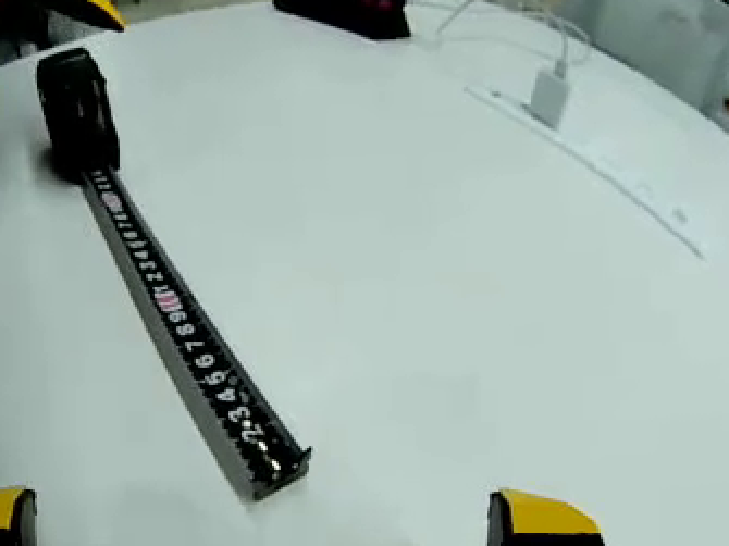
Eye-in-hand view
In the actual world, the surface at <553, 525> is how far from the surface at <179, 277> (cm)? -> Between the surface at <553, 525> and the surface at <179, 277>, the distance is 19.6 centimeters.
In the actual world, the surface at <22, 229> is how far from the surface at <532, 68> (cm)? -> Between the surface at <22, 229> and the surface at <532, 68>, the distance is 61.2 centimeters.
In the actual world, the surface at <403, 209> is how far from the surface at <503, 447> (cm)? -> Between the surface at <403, 209> and the surface at <503, 447>, the distance is 16.0 centimeters.
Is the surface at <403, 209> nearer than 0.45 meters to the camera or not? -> yes
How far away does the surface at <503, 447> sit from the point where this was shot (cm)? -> Measured from the camera, the surface at <503, 447> is 19.1 centimeters away.
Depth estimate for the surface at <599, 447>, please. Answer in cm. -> The estimated depth of the surface at <599, 447> from the camera is 19.7 centimeters.
